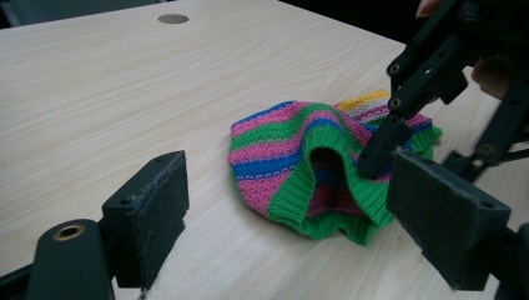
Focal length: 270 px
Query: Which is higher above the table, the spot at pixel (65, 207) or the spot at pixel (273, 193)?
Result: The spot at pixel (273, 193).
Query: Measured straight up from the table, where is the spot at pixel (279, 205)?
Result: 0.021 m.
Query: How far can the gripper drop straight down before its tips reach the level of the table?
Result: 0.081 m.
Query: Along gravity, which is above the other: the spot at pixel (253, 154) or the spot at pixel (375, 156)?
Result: The spot at pixel (375, 156).
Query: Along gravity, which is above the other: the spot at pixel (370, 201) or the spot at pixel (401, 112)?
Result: The spot at pixel (401, 112).
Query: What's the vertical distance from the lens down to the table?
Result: 0.164 m.
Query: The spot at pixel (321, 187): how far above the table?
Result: 0.023 m.
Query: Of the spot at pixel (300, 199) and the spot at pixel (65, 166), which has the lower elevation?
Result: The spot at pixel (65, 166).
